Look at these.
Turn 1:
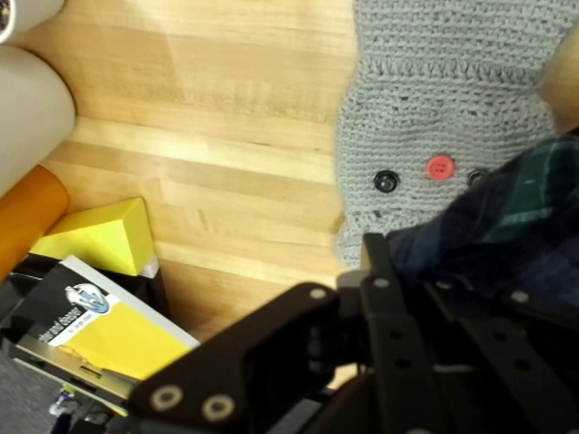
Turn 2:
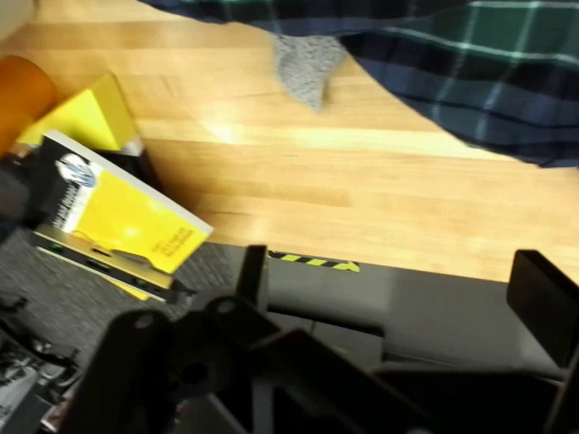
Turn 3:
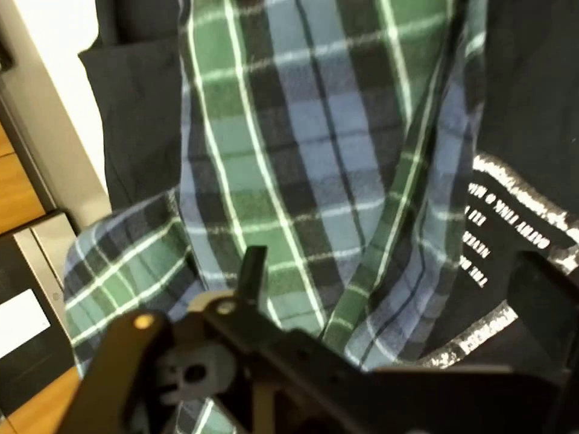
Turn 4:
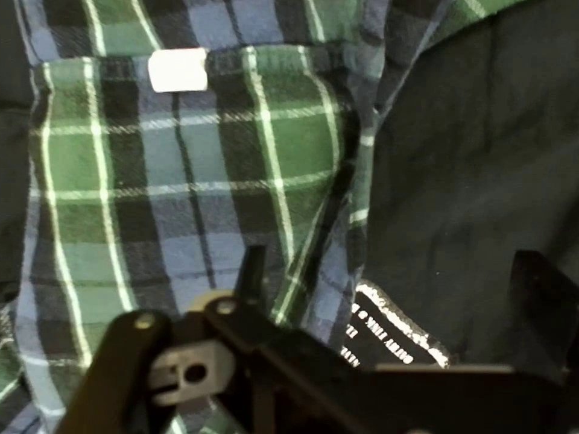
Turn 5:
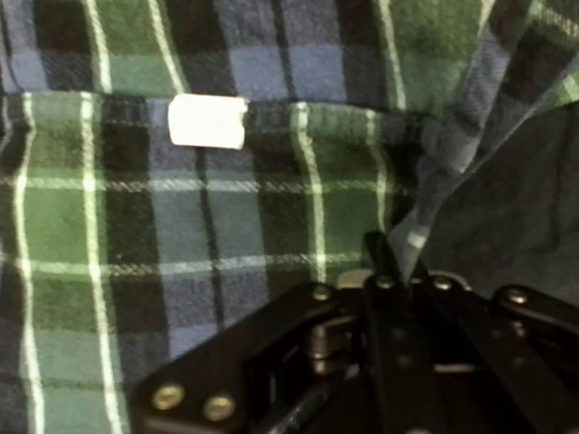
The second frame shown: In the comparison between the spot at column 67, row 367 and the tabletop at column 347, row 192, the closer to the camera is the tabletop at column 347, row 192.
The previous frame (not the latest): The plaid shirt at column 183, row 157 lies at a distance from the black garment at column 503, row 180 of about 156 mm.
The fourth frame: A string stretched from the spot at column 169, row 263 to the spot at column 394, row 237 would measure 121 mm.
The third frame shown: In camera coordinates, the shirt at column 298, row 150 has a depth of 248 mm.
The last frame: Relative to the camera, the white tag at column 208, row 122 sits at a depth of 156 mm.
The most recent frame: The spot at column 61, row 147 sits 155 mm from the camera.
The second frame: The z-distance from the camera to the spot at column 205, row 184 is 538 mm.
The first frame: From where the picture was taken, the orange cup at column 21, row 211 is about 400 mm away.
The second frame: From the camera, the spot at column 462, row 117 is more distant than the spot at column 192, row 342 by 219 mm.
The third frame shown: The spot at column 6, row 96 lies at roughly 2356 mm from the camera.
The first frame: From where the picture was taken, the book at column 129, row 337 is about 457 mm away.
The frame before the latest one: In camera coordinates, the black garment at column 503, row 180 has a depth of 218 mm.
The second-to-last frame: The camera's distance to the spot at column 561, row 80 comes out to 196 mm.
